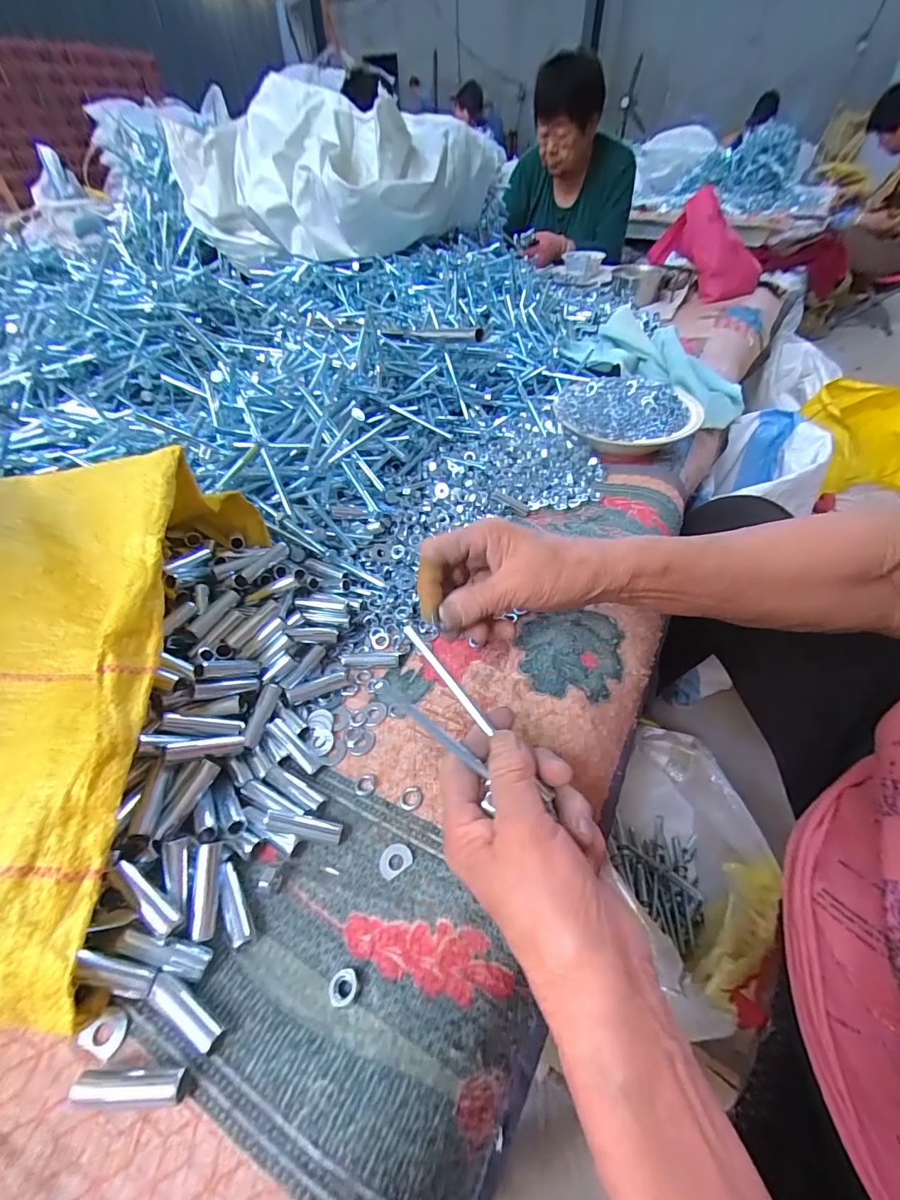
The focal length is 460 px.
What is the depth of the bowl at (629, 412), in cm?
57.1
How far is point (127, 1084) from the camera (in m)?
0.18
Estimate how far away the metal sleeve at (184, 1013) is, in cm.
20.4
